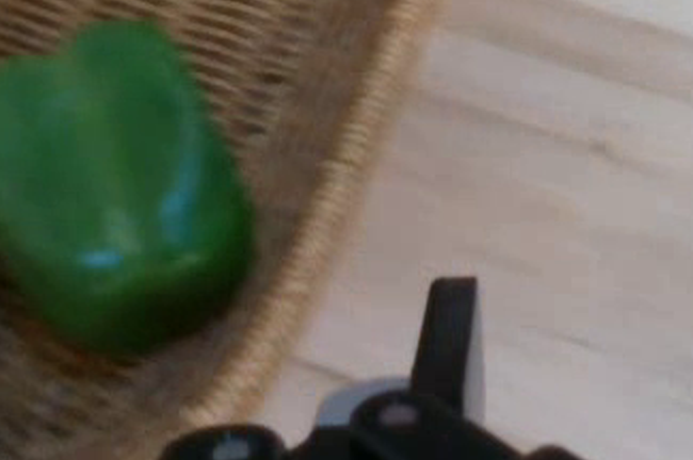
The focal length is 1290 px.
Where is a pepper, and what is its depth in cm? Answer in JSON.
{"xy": [97, 165], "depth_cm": 33.2}
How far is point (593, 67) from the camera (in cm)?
42.9
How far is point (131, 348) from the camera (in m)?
0.357
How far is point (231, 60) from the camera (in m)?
0.419
